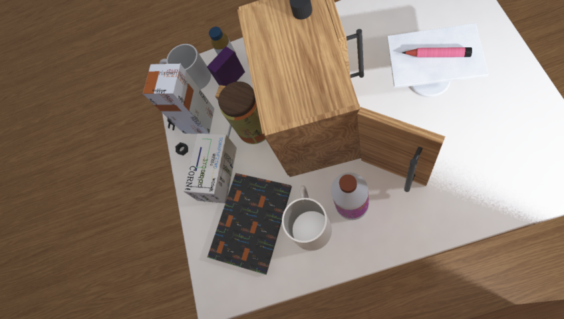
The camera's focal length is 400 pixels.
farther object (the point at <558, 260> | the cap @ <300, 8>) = point at <558, 260>
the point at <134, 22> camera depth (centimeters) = 243.8
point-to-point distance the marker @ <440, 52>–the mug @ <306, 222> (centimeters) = 42.3
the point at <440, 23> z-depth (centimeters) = 92.6
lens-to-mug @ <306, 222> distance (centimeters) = 81.9
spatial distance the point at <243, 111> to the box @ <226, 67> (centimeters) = 19.4
